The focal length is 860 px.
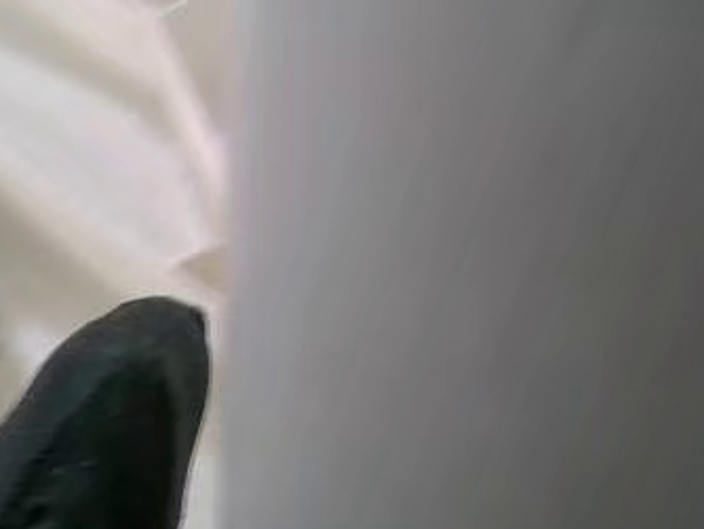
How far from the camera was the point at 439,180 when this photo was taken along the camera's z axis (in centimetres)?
5.9

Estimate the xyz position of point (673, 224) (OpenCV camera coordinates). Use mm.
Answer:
(21, -3, 56)

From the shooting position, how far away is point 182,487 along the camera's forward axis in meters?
0.080

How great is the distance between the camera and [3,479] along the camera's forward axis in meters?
0.066

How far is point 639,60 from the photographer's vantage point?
0.053m

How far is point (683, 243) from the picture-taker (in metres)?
0.056

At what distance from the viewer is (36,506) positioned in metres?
0.064

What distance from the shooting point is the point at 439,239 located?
60 millimetres

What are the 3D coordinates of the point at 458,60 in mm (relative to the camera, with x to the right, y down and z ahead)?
(7, -14, 56)

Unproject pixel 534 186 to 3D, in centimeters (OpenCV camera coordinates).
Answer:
(1.2, -0.5, 5.7)

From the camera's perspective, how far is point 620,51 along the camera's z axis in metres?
0.053

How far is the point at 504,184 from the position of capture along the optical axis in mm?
57
